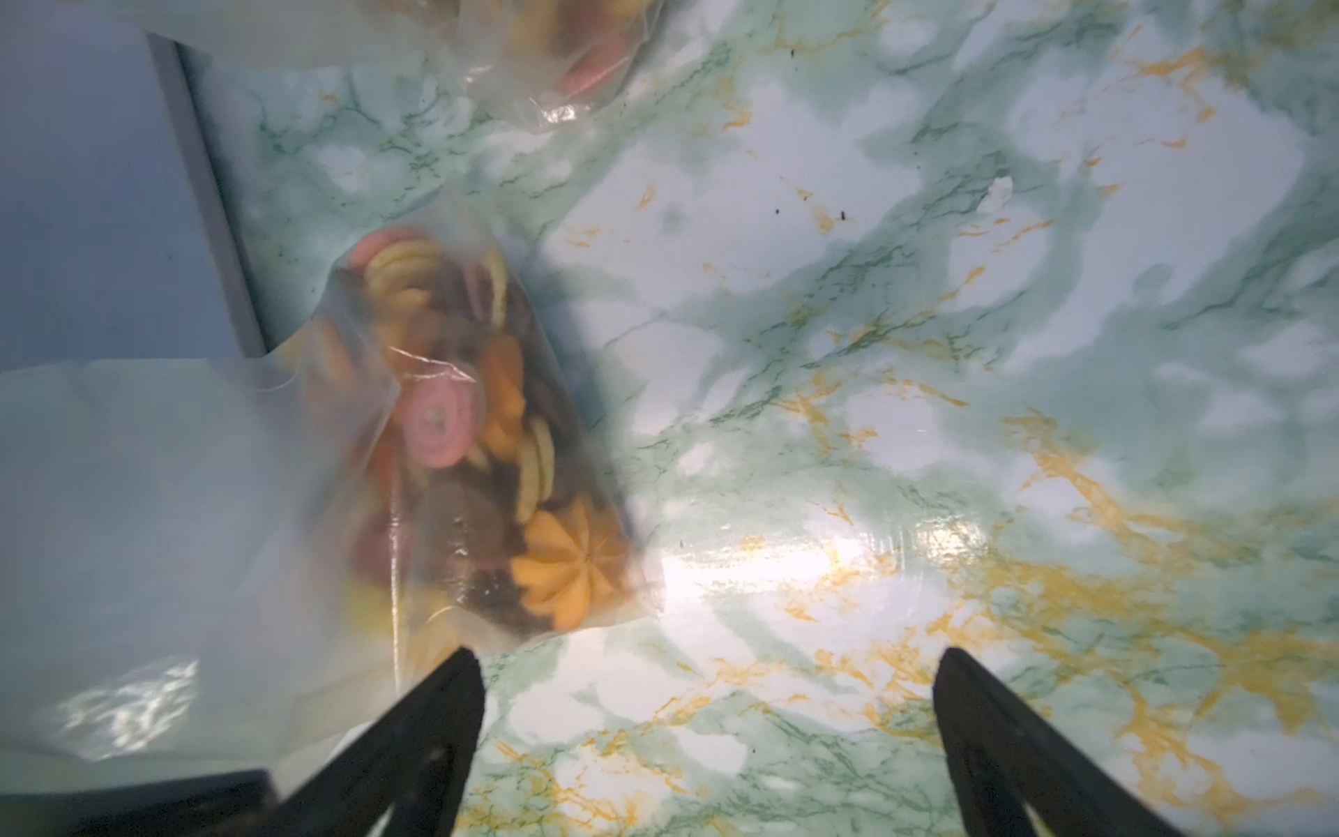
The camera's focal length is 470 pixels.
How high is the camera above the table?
It's 6.5 inches up.
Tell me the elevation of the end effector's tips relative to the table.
The drop is 3.2 inches.
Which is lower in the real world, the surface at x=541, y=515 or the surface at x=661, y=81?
The surface at x=661, y=81 is lower.
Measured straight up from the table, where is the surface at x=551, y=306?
Its height is 0.0 inches.
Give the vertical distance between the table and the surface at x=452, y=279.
Its height is 0.9 inches.
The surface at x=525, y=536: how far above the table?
Its height is 1.2 inches.
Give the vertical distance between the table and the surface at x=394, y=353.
Its height is 1.4 inches.
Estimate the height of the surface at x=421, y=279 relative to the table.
Its height is 1.1 inches.
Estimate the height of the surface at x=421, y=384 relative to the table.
It's 1.4 inches up.
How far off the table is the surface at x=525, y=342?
It's 0.6 inches up.
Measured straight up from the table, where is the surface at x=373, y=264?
It's 1.1 inches up.
